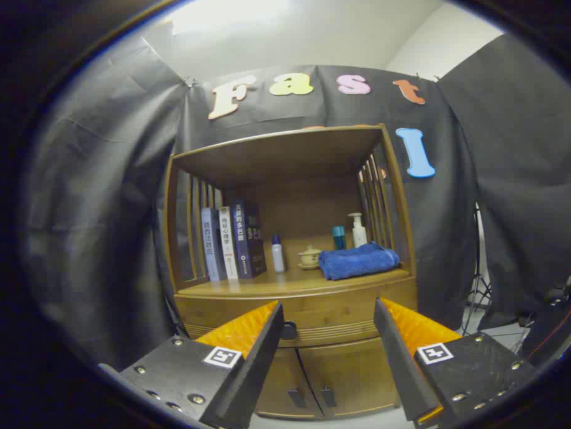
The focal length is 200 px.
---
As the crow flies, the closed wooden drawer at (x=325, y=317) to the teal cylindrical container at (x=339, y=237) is 352 mm.
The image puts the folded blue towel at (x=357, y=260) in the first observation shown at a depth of 417 mm.
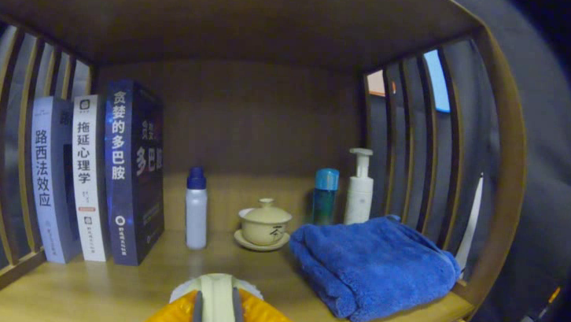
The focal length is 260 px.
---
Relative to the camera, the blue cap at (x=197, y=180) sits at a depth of 354 mm.
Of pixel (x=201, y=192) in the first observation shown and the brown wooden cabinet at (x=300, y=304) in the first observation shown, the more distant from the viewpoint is pixel (x=201, y=192) in the first observation shown.
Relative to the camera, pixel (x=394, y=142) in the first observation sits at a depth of 826 mm.
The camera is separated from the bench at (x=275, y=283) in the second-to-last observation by 467 mm.
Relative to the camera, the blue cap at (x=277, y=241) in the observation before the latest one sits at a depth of 668 mm.
